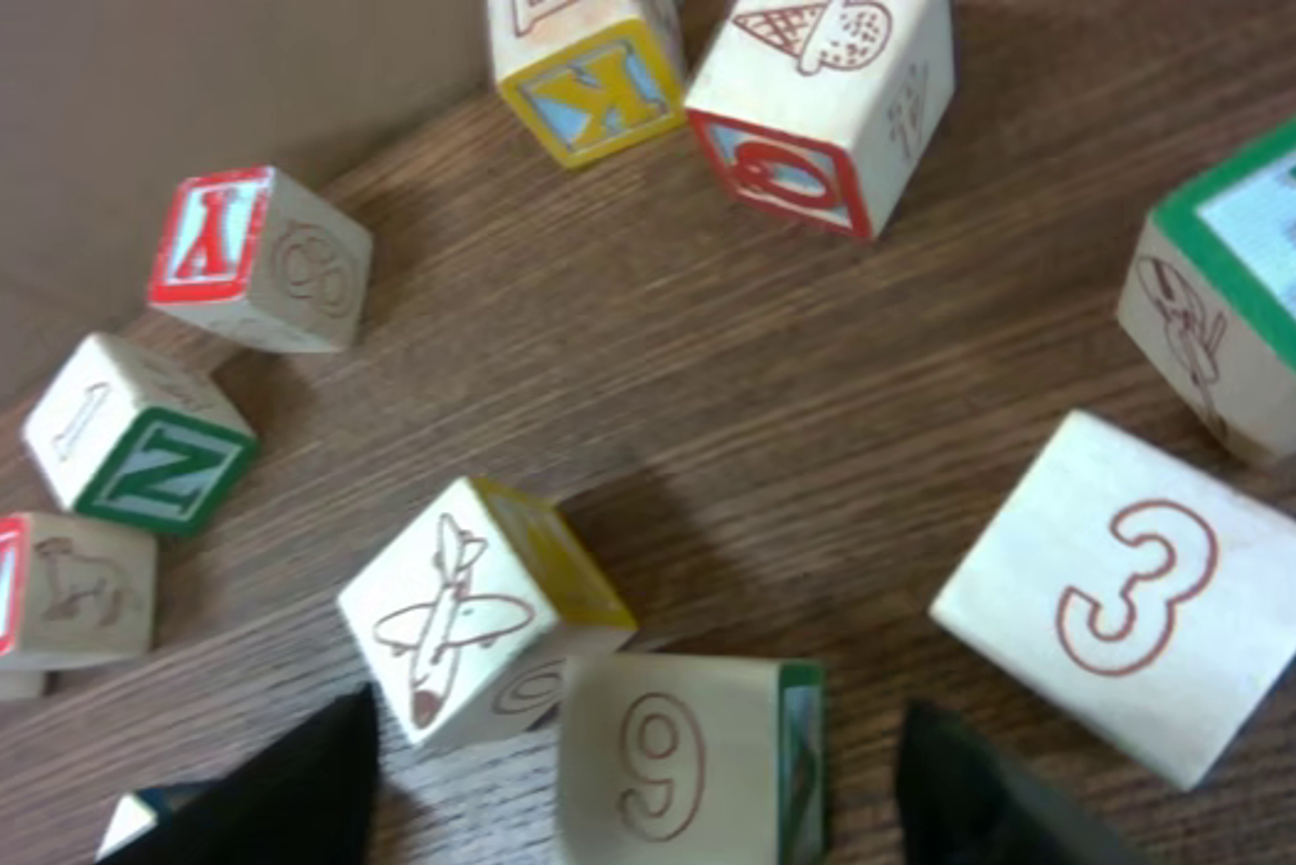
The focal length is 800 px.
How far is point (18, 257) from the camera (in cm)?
19.5
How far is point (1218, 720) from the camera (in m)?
0.08
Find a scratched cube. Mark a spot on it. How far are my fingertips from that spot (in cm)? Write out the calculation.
Where the fingertips would meet: at (636, 735), depth ≈ 9.5 cm
Scratched cube: at (1142, 590), depth ≈ 8.5 cm
Ahead = object depth - fingertip depth = 8.5 - 9.5 = -1.0 cm
Right of the fingertips ≈ 5.4 cm
Down from the fingertips ≈ -1.9 cm
Distance = √(ahead² + right² + down²) = √((-1.0)² + 5.4² + (-1.9)²) = 5.8 cm
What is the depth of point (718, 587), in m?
0.14
